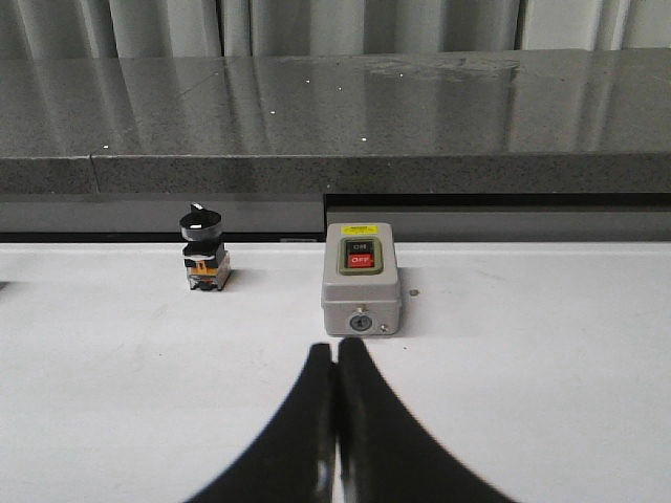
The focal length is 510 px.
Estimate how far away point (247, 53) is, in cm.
103.4
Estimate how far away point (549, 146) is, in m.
0.49
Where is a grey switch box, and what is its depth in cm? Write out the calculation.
Pixel: (361, 278)
Opposite edges: (322, 280), (400, 278)
Apparent size = √((400 - 322)² + (280 - 278)²) = 78 px
Real size ≈ 5.7 cm
Depth = focal length · real size / apparent size = 510 · 5.7 / 78 = 37.3 cm
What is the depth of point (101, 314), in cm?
43.2
